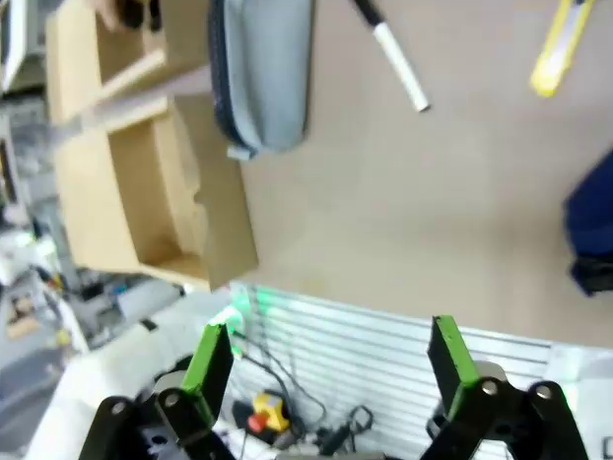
Operator: Of the spot at pixel (557, 273) and the spot at pixel (17, 94), which lies nearer to the camera?
Robot: The spot at pixel (557, 273) is closer to the camera.
Operator: How far away does the spot at pixel (282, 242) sit from the point where this was shot?
Robot: Roughly 44.5 centimeters from the viewpoint.
Operator: What's the straight distance from the spot at pixel (313, 324) over to the spot at pixel (345, 397)?
Robot: They're about 17.8 centimeters apart.
Operator: In three-dimensional space, how far apart are the spot at pixel (282, 242) and the spot at pixel (17, 94)?
Robot: Looks like 423.0 centimeters.
Operator: distance from camera to the spot at pixel (551, 183)?
Robot: Roughly 24.8 centimeters from the viewpoint.
Operator: So how far away from us is the spot at pixel (80, 73) in this picture?
Robot: It's roughly 46.1 centimeters from the lens.
Operator: How far is the spot at pixel (345, 397) from me, looking through this camera?
Robot: Approximately 67.8 centimeters.
